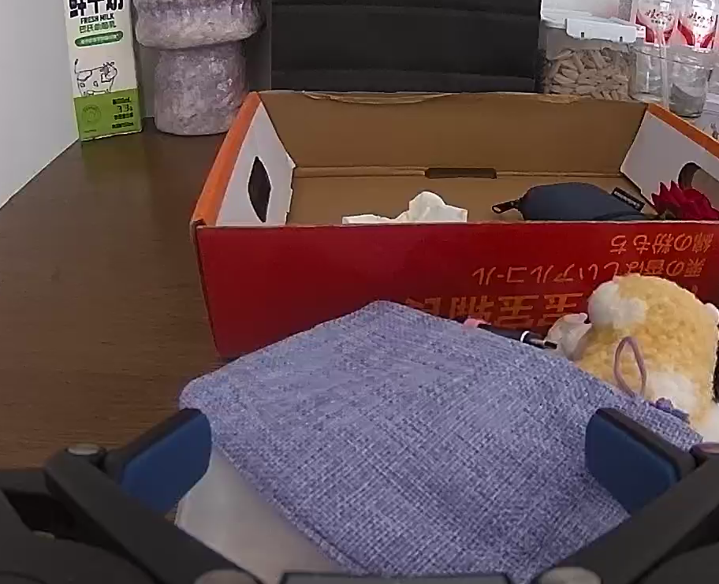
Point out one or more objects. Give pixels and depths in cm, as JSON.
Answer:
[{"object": "purple cloth pouch", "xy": [404, 435], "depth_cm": 16.6}]

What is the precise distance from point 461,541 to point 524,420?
0.042 metres

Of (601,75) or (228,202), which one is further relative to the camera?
(601,75)

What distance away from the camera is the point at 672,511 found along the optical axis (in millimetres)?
71

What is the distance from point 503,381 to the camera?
0.178m

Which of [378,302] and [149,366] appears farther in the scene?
[149,366]

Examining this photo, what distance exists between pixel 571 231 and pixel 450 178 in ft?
0.740

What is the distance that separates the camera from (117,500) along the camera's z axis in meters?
0.078

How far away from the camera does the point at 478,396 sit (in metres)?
0.174

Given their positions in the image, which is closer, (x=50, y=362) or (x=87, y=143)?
(x=50, y=362)

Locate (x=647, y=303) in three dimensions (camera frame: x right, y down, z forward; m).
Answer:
(0.107, 0.005, 0.200)

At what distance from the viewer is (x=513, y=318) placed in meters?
0.270

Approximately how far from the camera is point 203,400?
7.41 inches

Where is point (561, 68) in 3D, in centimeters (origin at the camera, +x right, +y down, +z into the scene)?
(19.8, -22.1, 52.9)

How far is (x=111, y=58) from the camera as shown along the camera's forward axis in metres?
0.536

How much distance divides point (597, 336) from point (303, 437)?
112 mm

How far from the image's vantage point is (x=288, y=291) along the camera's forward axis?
0.837 feet

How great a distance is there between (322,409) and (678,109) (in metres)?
0.518
